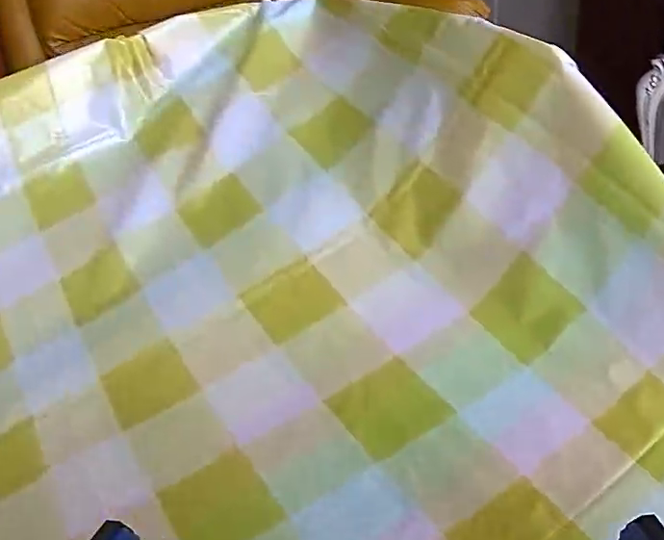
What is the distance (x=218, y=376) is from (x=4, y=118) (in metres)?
0.33

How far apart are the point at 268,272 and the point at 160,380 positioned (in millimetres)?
111

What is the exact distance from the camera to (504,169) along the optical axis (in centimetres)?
38.7

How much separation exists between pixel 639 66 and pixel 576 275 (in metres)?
1.36

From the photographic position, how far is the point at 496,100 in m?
0.39

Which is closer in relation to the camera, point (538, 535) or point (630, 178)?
point (538, 535)

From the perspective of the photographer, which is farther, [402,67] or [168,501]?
[402,67]

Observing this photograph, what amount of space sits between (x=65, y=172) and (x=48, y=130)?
0.04 meters

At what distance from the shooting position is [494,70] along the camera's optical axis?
0.39m

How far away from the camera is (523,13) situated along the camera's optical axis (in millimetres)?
1848

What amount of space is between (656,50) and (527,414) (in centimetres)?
140.7

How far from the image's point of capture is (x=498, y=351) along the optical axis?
14.20 inches

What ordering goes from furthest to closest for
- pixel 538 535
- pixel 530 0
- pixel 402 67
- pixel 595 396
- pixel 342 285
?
pixel 530 0 > pixel 402 67 > pixel 342 285 > pixel 595 396 > pixel 538 535

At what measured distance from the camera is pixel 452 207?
1.344ft

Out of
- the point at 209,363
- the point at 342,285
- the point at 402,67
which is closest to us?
the point at 209,363

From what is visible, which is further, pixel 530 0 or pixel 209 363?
pixel 530 0

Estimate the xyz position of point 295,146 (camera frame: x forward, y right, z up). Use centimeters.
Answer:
(49.1, -3.1, 10.4)

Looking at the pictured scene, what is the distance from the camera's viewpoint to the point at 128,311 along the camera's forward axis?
425 mm

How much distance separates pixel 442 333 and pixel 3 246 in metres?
0.37

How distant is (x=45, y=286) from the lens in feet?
1.46

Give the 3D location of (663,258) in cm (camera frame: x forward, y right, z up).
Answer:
(32.1, 20.0, 1.3)

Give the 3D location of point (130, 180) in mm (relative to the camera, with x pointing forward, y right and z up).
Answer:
(497, -176, 82)

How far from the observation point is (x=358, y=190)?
457 millimetres
